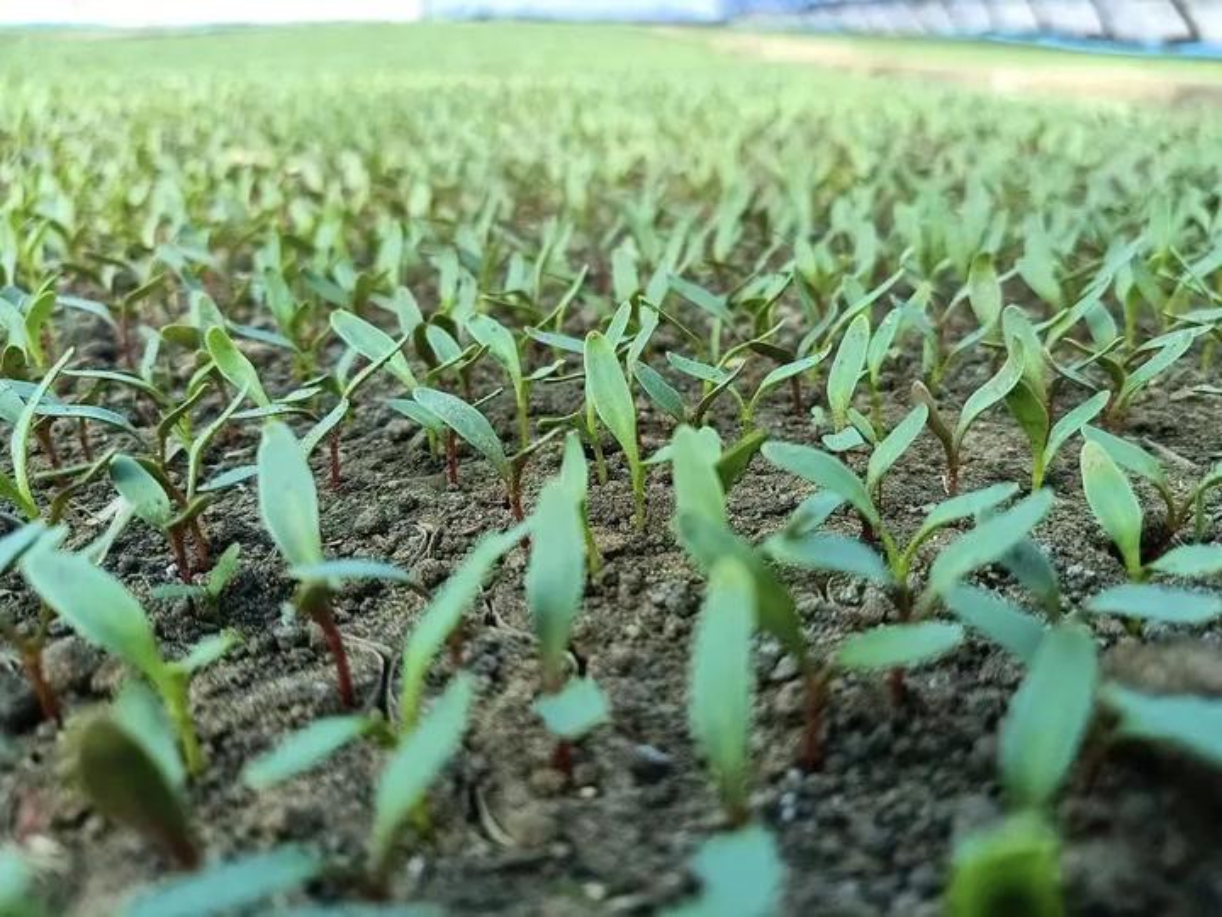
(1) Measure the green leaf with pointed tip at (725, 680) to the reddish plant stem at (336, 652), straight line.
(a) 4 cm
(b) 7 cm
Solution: (b) 7 cm
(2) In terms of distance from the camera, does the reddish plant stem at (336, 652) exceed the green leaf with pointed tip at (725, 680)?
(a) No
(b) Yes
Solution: (b) Yes
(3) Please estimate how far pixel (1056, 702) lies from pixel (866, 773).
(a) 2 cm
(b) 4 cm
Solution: (b) 4 cm
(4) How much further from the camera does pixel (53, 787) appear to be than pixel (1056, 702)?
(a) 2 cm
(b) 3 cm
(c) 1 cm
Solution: (b) 3 cm
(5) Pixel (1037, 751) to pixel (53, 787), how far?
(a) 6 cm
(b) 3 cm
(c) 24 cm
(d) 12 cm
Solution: (d) 12 cm
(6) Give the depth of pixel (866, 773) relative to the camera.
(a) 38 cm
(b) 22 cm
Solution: (b) 22 cm
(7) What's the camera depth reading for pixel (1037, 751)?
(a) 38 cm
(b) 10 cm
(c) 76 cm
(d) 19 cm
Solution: (d) 19 cm
